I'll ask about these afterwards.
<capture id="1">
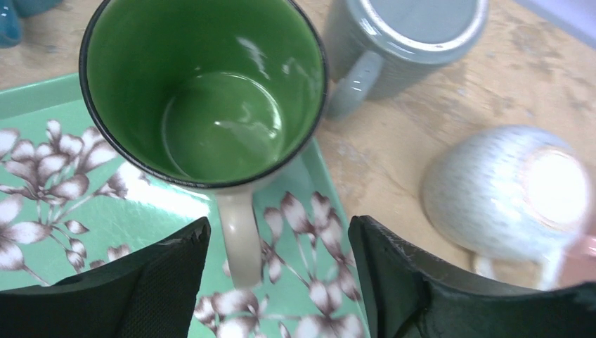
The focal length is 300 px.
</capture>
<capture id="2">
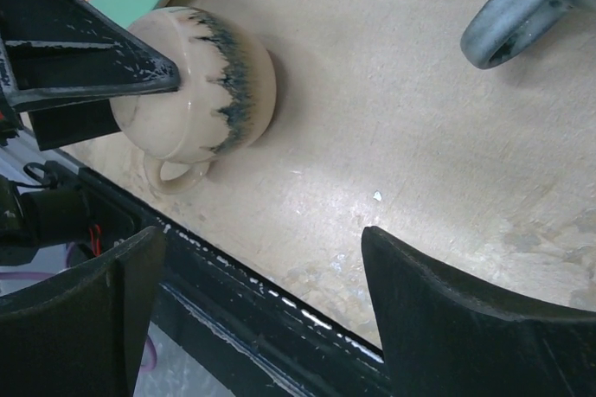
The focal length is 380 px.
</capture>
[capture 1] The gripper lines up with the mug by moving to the right.
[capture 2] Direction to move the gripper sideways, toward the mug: left.
